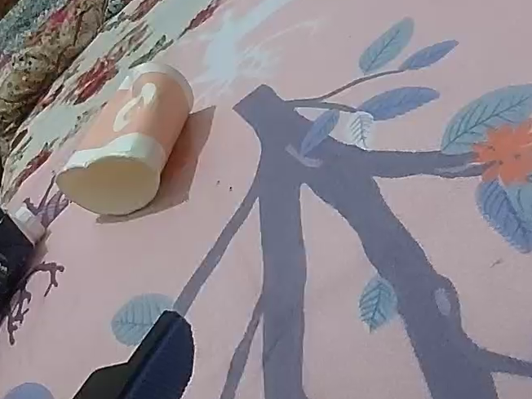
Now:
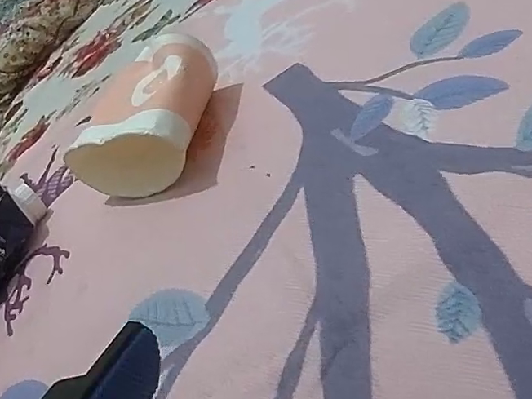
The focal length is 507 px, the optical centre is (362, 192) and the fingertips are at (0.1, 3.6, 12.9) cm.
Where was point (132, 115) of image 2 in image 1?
[112, 140]
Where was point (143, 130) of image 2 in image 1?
[121, 153]
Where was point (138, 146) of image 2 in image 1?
[118, 168]
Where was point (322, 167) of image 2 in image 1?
[275, 180]
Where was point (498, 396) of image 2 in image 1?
[409, 377]
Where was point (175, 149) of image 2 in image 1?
[150, 170]
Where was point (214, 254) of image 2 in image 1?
[182, 262]
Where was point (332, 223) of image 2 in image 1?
[279, 229]
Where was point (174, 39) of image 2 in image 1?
[150, 68]
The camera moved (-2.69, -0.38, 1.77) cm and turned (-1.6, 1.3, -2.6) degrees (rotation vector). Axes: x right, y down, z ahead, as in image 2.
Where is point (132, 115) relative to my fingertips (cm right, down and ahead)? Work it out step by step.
Same point in image 1: (112, 140)
Lens distortion: too large to triangulate
Estimated depth ≈ 23.5 cm
Right of the camera ≈ -11.6 cm
Down from the camera ≈ -3.9 cm
From the fingertips = (right, down, depth) − fingertips = (-11.6, -3.9, 23.5) − (0.1, 3.6, 12.9) = (-11.7, -7.5, 10.6) cm
Between the fingers? no
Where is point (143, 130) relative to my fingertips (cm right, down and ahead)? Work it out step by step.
Same point in image 1: (121, 153)
Lens distortion: too large to triangulate
Estimated depth ≈ 21.9 cm
Right of the camera ≈ -10.2 cm
Down from the camera ≈ -2.9 cm
From the fingertips = (right, down, depth) − fingertips = (-10.2, -2.9, 21.9) − (0.1, 3.6, 12.9) = (-10.3, -6.5, 9.0) cm
Between the fingers? no
